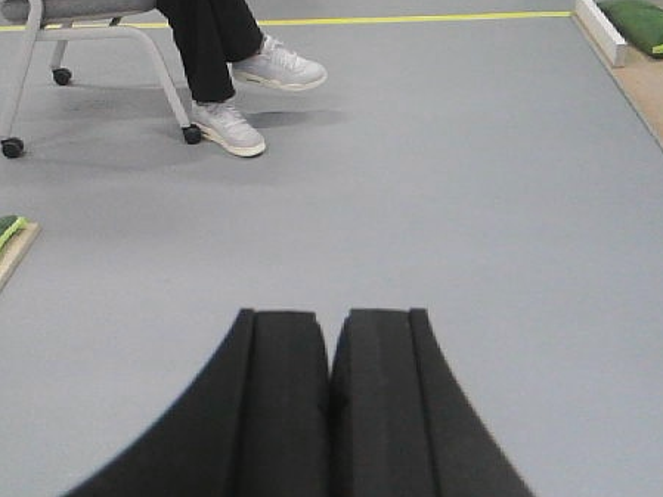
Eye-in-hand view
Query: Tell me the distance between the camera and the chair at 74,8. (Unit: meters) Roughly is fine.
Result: about 1.8 meters
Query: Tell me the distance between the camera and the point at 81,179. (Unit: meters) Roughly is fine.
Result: about 1.9 meters
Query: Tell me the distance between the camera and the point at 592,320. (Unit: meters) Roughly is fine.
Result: about 1.4 meters
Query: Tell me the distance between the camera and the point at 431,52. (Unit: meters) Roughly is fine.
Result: about 2.4 meters
